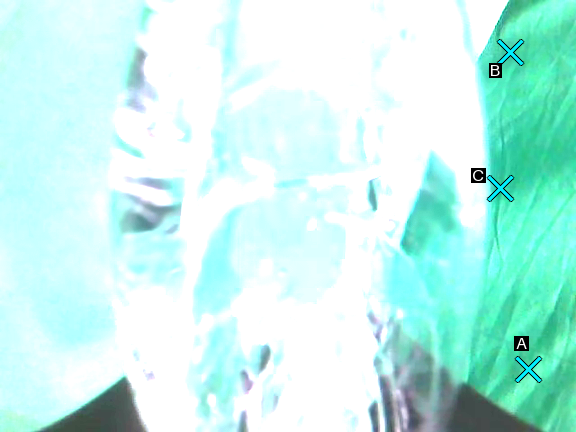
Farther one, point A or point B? point B
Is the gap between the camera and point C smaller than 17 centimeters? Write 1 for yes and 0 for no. 0
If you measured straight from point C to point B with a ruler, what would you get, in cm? 15.1 centimeters
